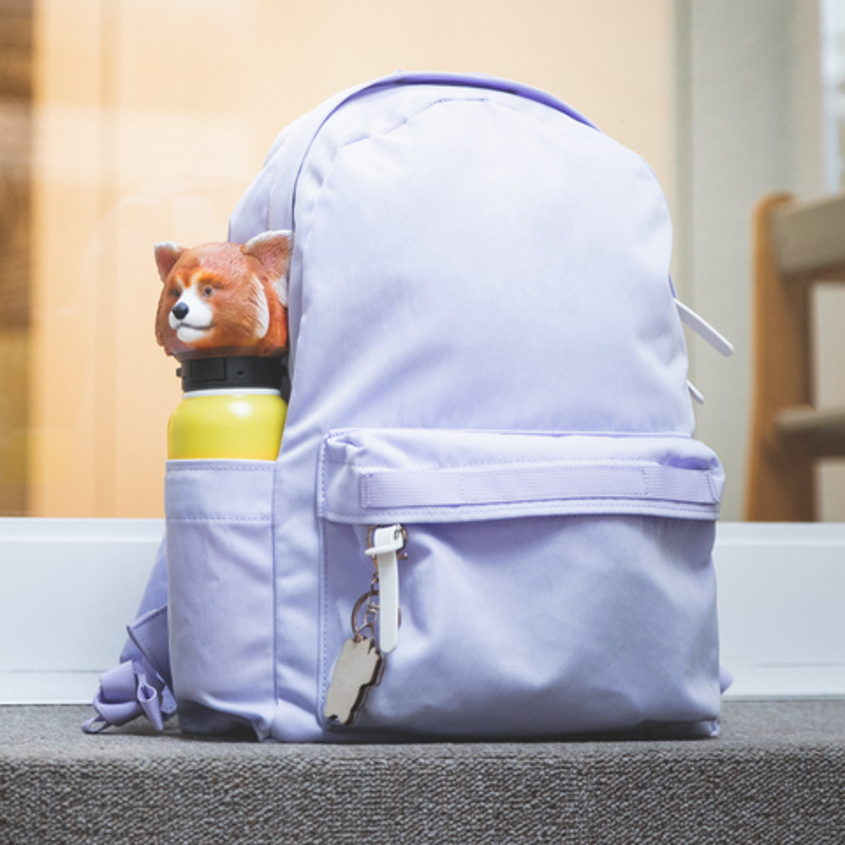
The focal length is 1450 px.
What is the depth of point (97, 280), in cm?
117.5
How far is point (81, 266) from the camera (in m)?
1.175
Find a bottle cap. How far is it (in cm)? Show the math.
Location: (231, 374)
Edges: (176, 374), (284, 370)
Size in the image = √((284 − 176)² + (374 − 370)²) = 108 px
Actual size ≈ 6.8 cm
Depth = focal length × actual size ÷ size in the image = 1450 × 6.8 ÷ 108 = 91.3 cm
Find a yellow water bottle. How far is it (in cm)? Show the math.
Location: (229, 409)
Edges: (168, 439), (280, 384)
Size in the image = √((280 − 168)² + (439 − 384)²) = 125 px
Actual size ≈ 7.8 cm
Depth = focal length × actual size ÷ size in the image = 1450 × 7.8 ÷ 125 = 90.5 cm
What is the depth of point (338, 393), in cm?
89.1
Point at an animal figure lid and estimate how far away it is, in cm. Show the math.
Location: (224, 298)
Edges: (155, 321), (286, 277)
Size in the image = √((286 − 155)² + (321 − 277)²) = 138 px
Actual size ≈ 8.6 cm
Depth = focal length × actual size ÷ size in the image = 1450 × 8.6 ÷ 138 = 90.4 cm
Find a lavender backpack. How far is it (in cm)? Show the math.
Location: (451, 449)
Edges: (388, 740), (530, 90)
Size in the image = √((530 − 388)² + (740 − 90)²) = 665 px
Actual size ≈ 41.0 cm
Depth = focal length × actual size ÷ size in the image = 1450 × 41.0 ÷ 665 = 89.4 cm
